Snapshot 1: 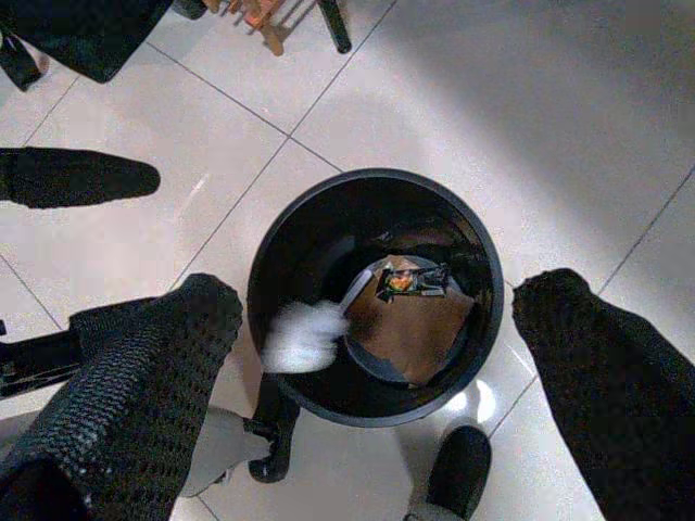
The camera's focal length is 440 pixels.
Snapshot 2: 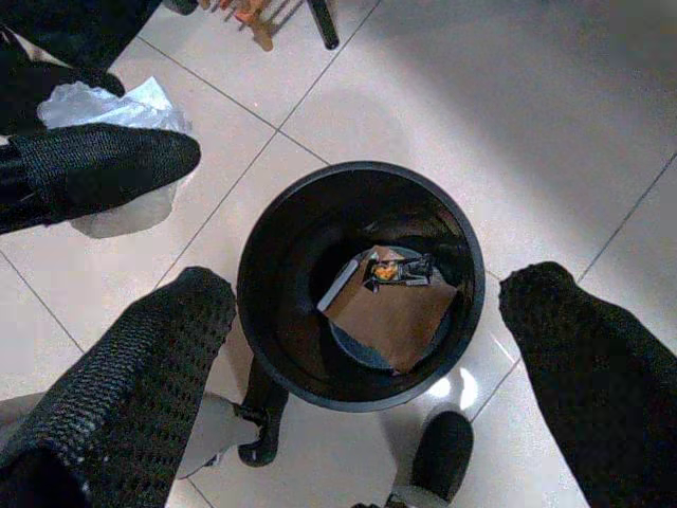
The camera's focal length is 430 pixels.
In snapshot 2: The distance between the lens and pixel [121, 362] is 6.4 centimetres.
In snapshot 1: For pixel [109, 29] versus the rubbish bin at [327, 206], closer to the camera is the rubbish bin at [327, 206].
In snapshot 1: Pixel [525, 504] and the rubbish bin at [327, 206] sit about 44.6 centimetres from each other.
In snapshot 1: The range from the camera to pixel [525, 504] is 54.9 centimetres.
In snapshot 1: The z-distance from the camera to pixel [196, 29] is 88.2 centimetres.
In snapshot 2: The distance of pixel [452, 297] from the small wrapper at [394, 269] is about 8.9 centimetres.
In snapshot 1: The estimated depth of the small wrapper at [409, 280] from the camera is 59.2 centimetres.
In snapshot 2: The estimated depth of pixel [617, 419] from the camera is 6.7 centimetres.
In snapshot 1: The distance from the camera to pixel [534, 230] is 61.7 centimetres.
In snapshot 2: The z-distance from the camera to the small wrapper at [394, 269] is 59.0 centimetres.
